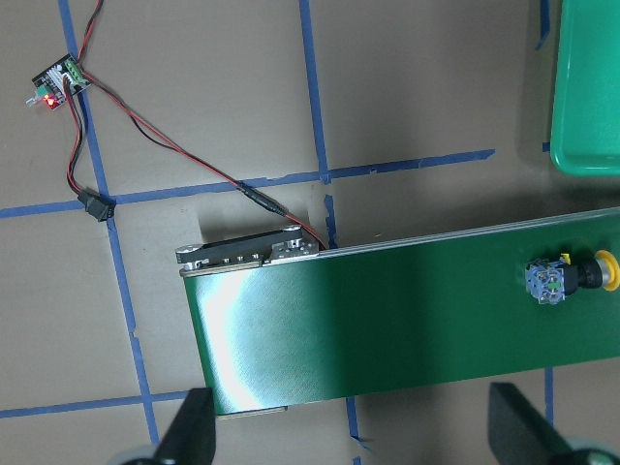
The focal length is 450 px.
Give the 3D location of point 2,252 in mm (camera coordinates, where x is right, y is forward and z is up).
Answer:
(-345, 498, -20)

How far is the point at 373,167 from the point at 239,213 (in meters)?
0.155

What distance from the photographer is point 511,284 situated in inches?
17.16

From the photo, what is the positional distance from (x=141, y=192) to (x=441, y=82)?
0.340m

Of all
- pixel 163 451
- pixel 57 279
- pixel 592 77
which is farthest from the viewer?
pixel 57 279

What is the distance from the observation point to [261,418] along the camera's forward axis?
54.4 centimetres

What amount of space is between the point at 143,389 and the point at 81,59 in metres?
0.374

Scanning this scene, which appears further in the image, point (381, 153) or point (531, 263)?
point (381, 153)

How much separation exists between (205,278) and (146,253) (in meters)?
0.111

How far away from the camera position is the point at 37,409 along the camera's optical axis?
21.12 inches

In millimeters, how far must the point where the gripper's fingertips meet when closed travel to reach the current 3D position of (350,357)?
295

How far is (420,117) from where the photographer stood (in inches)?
18.85

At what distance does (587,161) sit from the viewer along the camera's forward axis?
0.479 meters

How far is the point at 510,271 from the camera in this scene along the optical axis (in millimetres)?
434

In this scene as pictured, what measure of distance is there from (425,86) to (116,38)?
32.2 centimetres

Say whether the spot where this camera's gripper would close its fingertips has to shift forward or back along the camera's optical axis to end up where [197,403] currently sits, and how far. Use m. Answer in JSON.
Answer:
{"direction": "back", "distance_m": 0.027}

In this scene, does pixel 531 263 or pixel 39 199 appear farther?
pixel 39 199

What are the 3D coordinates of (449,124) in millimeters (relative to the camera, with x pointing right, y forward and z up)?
(146, 481, 118)

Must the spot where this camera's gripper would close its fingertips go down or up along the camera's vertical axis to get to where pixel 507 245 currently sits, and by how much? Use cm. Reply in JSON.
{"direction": "up", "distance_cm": 4.7}

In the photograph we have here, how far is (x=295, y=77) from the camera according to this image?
0.468m

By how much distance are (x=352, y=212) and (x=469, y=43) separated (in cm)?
21.3

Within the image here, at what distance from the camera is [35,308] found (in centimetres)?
51.2

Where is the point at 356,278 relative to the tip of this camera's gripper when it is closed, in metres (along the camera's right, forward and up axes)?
(0.030, 0.272, 0.015)

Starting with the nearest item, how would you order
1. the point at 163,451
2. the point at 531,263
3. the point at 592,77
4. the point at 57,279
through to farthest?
the point at 163,451 < the point at 531,263 < the point at 592,77 < the point at 57,279

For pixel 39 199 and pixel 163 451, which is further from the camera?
pixel 39 199

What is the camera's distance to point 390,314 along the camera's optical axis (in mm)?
439

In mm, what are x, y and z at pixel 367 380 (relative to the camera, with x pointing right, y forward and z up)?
(55, 452, -147)
